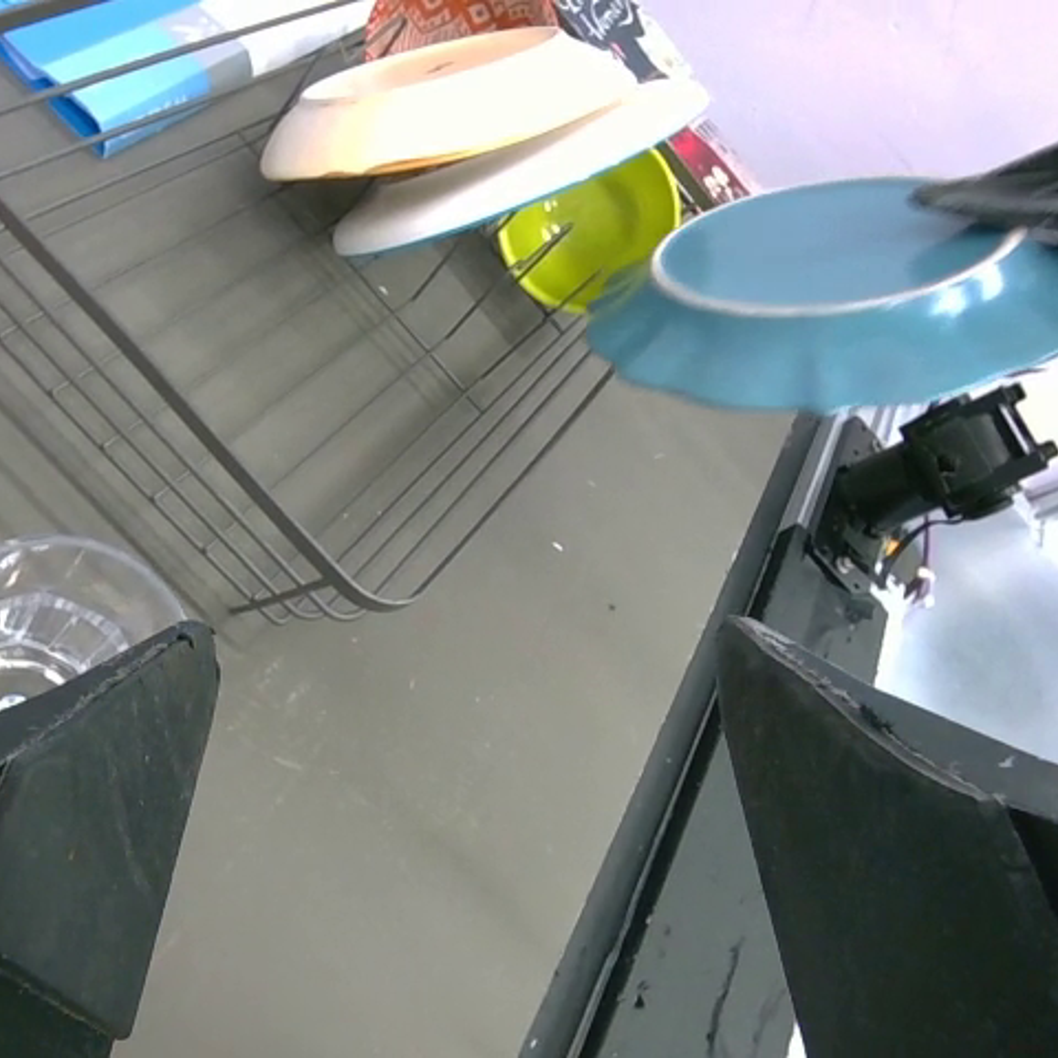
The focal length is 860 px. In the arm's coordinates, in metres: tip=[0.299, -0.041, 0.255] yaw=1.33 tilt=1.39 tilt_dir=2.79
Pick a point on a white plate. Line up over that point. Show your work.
White plate: pixel (448, 199)
Where the gripper would land: (143, 827)
Gap right in the picture ≈ 0.060 m
Gap up in the picture ≈ 0.258 m
Picture right, in the arm's axes = (cos(yaw), sin(yaw)) = (cos(1.33), sin(1.33)) = (0.238, 0.971)
Picture up, in the arm's axes = (-sin(yaw), cos(yaw)) = (-0.971, 0.238)
Move = gap right × picture right + gap up × picture up = 0.060 × (0.238, 0.971) + 0.258 × (-0.971, 0.238) = (-0.236, 0.120) m
Target = tip + move = (0.299, -0.041) + (-0.236, 0.120) = (0.063, 0.079) m
Distance to move = √((-0.236)² + 0.120²) = 0.265 m
Lined up already (within 0.02 m)? 0.265 ≥ 0.02, so no
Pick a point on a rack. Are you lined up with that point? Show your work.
Rack: pixel (296, 419)
Where the gripper would land: (143, 827)
Gap right in the picture ≈ 0.042 m
Gap up in the picture ≈ 0.207 m
Picture right, in the arm's axes = (cos(yaw), sin(yaw)) = (cos(1.33), sin(1.33)) = (0.238, 0.971)
Picture up, in the arm's axes = (-sin(yaw), cos(yaw)) = (-0.971, 0.238)
Move = gap right × picture right + gap up × picture up = 0.042 × (0.238, 0.971) + 0.207 × (-0.971, 0.238) = (-0.191, 0.090) m
Target = tip + move = (0.299, -0.041) + (-0.191, 0.090) = (0.108, 0.049) m
Distance to move = √((-0.191)² + 0.090²) = 0.211 m
Lined up (within 0.02 m)? 0.211 ≥ 0.02, so no
